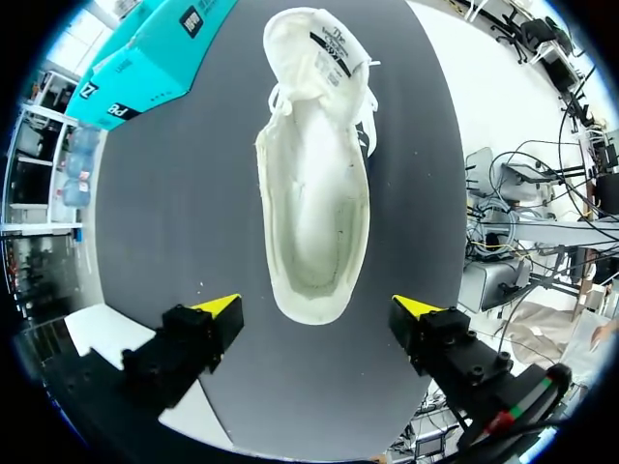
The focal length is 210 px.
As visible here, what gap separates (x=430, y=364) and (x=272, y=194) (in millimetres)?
134

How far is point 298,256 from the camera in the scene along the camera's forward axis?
19.3cm

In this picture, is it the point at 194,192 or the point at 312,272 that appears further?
the point at 194,192

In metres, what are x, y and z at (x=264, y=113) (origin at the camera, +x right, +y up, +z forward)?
(-0.066, 0.142, 0.225)

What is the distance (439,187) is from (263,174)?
21.0 cm

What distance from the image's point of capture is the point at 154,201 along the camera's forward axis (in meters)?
0.235

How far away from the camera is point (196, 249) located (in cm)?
23.2

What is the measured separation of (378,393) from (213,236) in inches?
13.36

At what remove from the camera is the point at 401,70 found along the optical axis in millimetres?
216

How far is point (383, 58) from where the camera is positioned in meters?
0.217

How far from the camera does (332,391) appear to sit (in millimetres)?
230

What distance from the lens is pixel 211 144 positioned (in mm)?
229

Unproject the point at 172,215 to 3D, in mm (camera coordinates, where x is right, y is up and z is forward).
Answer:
(-201, 14, 233)

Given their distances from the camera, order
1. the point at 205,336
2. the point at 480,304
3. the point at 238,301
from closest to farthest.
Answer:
the point at 205,336 → the point at 238,301 → the point at 480,304

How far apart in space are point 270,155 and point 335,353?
0.243 m

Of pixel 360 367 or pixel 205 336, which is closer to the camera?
pixel 205 336

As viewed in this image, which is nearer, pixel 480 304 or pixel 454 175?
pixel 454 175

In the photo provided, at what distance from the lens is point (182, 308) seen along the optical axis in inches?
2.80

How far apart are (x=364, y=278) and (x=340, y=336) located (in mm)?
82

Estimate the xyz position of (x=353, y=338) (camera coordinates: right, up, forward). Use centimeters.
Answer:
(4.7, -14.4, 22.7)

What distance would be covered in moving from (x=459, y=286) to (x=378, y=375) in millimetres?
172

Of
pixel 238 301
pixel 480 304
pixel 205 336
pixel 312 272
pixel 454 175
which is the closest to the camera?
pixel 205 336

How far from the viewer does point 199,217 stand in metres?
0.231
